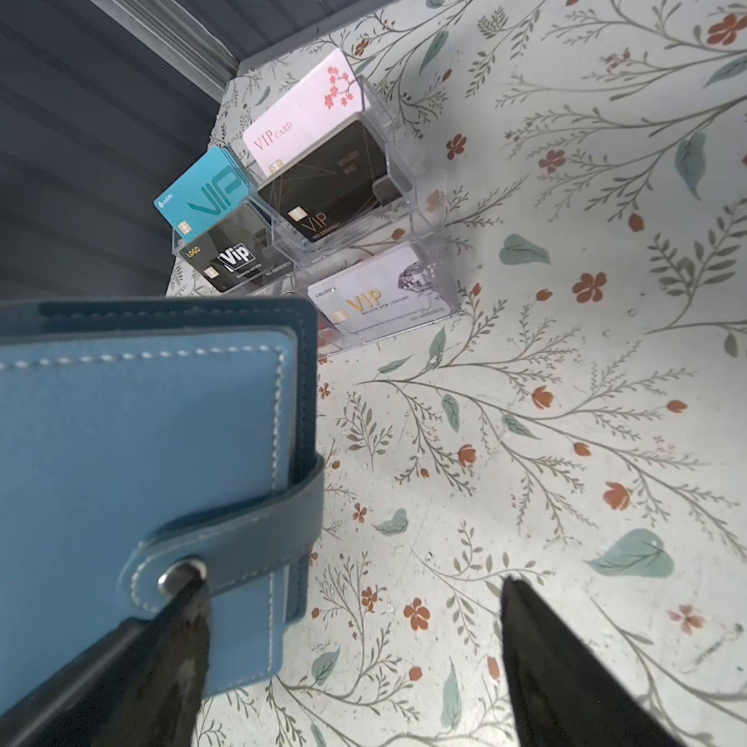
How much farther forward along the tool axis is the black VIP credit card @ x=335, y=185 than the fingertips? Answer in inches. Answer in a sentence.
The forward distance from the fingertips along the approach axis to the black VIP credit card @ x=335, y=185 is 8.6 in.
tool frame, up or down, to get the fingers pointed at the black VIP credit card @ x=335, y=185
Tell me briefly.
It's up in the gripper's frame.
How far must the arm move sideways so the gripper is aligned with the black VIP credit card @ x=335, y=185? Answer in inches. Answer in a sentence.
Centering the tool tip on the black VIP credit card @ x=335, y=185 calls for a sideways translation of 0.4 in left.
